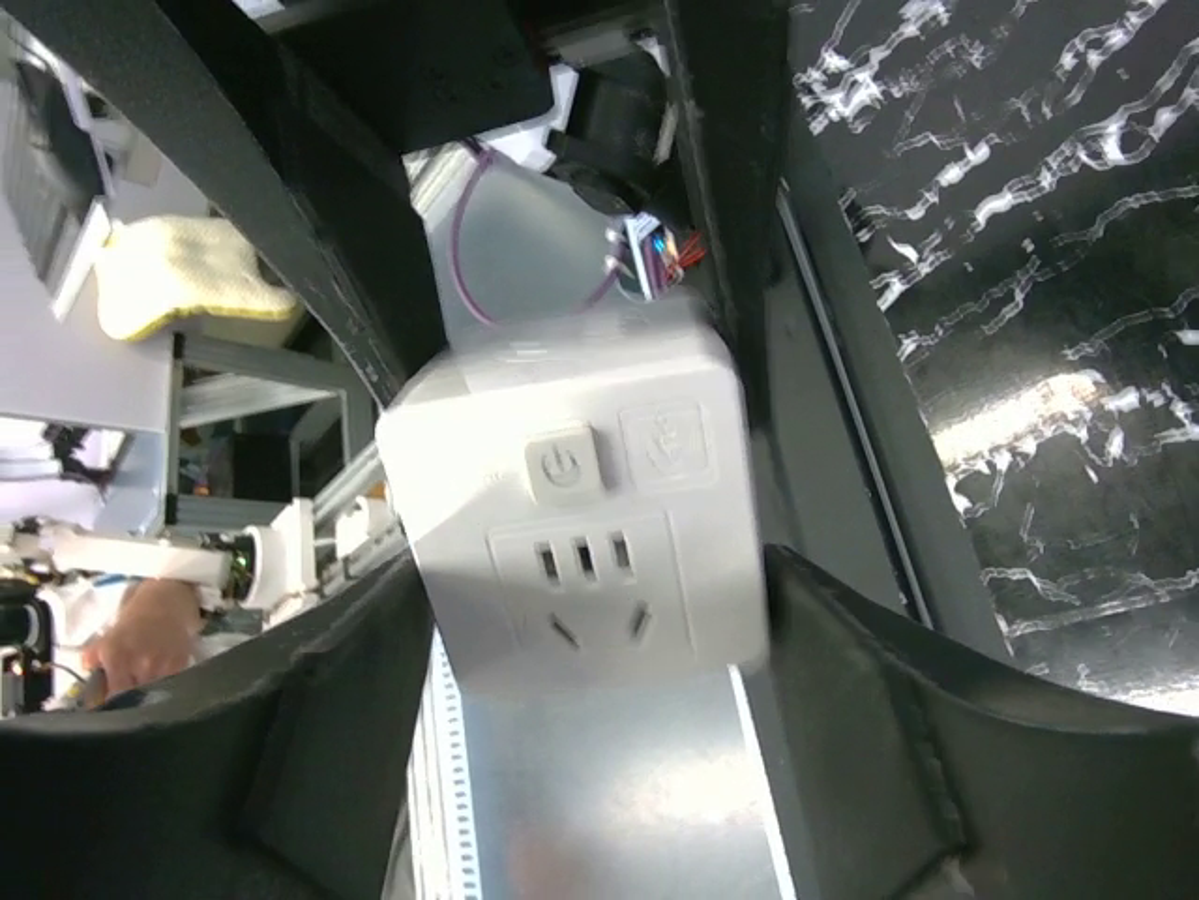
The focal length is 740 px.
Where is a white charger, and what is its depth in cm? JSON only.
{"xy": [564, 454], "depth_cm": 11.4}
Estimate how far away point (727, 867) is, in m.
0.460
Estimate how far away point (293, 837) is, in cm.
7.6
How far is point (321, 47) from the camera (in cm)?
13.0
